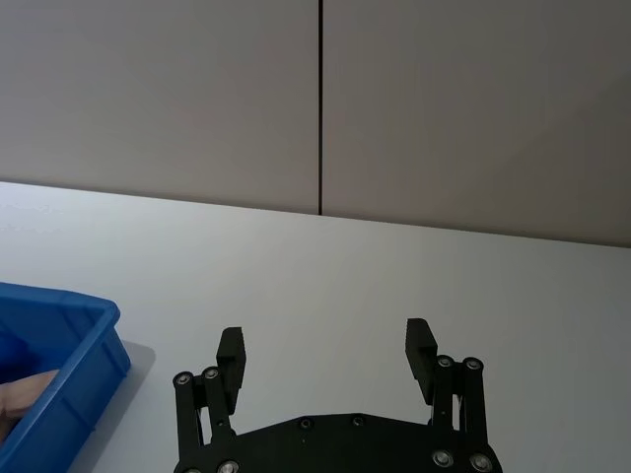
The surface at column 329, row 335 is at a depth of 0.369 m.
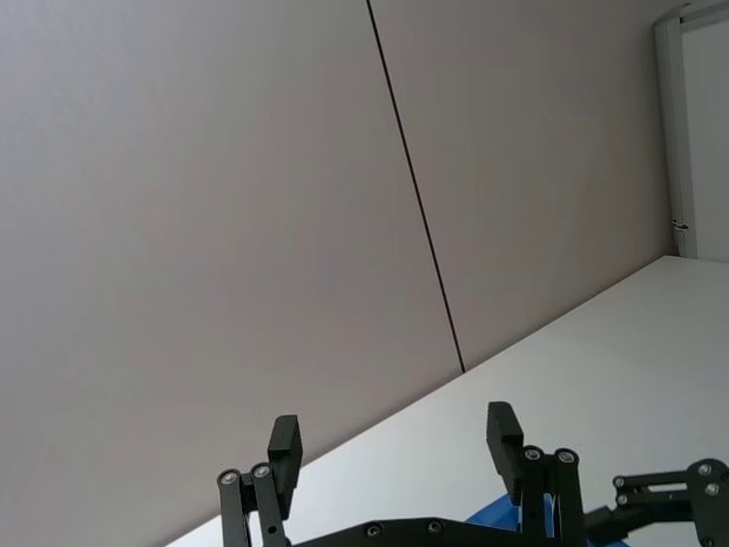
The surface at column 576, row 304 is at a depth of 0.668 m.
